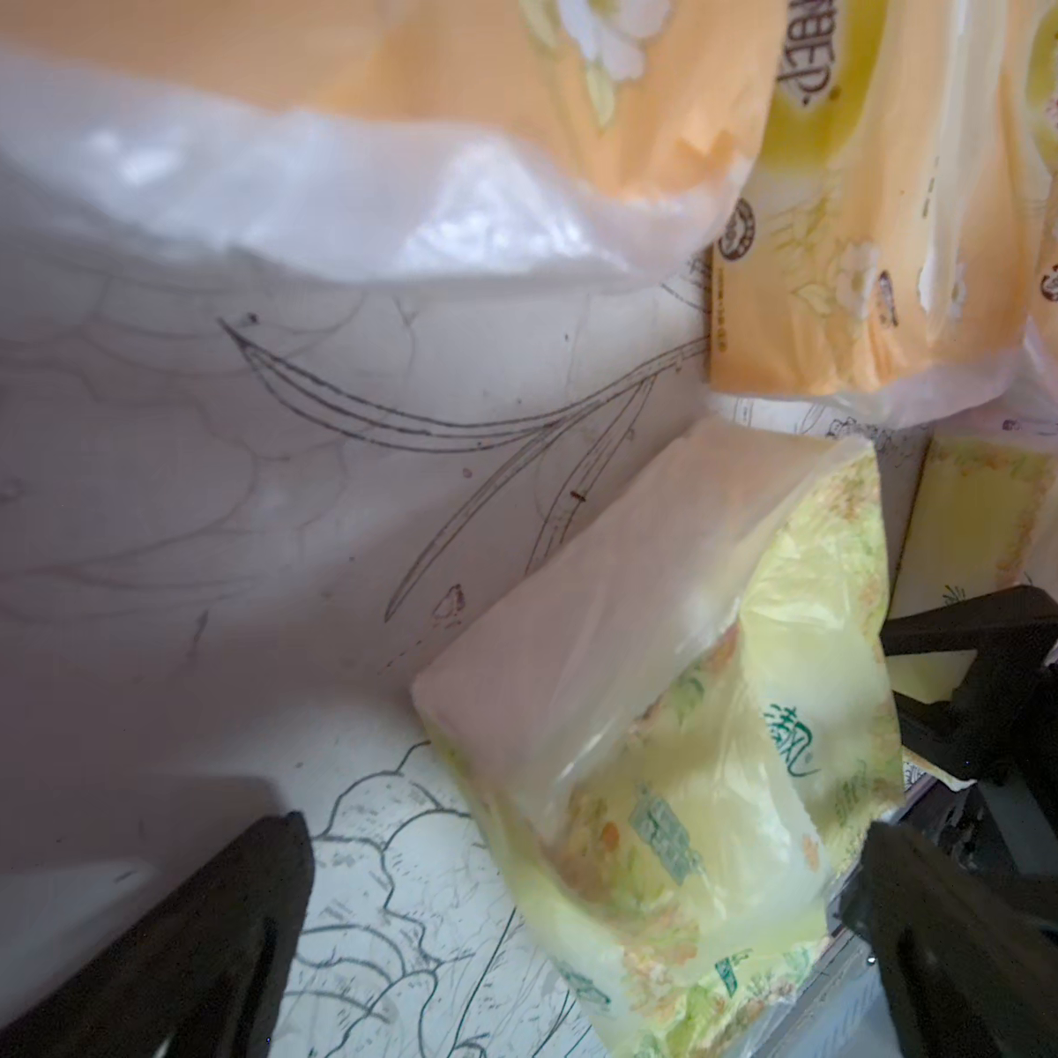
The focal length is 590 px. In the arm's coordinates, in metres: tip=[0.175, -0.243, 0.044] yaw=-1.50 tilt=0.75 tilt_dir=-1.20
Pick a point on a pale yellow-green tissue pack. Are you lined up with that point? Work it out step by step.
Pale yellow-green tissue pack: at (660, 718)
Spot straight below the gripper: (592, 854)
Gap right in the image ≈ 0.017 m
Gap up in the image ≈ 0.016 m
Image right, in the arm's axes = (cos(yaw), sin(yaw)) = (cos(-1.50), sin(-1.50)) = (0.071, -0.997)
Image up, in the arm's axes = (-sin(yaw), cos(yaw)) = (0.997, 0.071)
Move = gap right × image right + gap up × image up = 0.017 × (0.071, -0.997) + 0.016 × (0.997, 0.071) = (0.017, -0.016) m
Goal = tip + move = (0.175, -0.243) + (0.017, -0.016) = (0.192, -0.259) m
Length of the move = √(0.017² + (-0.016)²) = 0.023 m
Lined up (within 0.02 m)? 0.023 ≥ 0.02, so no
